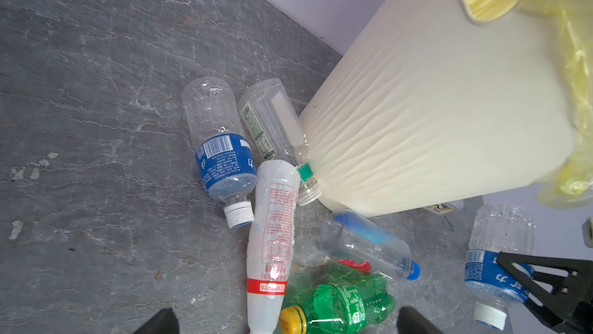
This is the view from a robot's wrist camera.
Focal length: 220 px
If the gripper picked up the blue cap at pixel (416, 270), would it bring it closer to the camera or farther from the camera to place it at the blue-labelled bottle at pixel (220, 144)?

closer

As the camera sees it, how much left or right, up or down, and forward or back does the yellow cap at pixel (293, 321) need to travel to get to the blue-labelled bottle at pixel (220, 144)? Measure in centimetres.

7.7 left, 17.9 up, 0.4 back

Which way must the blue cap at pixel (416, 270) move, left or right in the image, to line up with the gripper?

left

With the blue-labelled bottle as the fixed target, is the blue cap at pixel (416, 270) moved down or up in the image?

up

